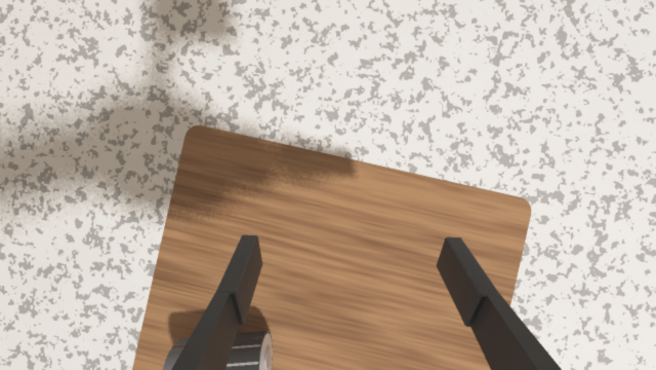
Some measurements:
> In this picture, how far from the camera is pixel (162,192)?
18.3 centimetres
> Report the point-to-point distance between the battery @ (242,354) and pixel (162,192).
12.7 centimetres
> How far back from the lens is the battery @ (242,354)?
15.3 centimetres
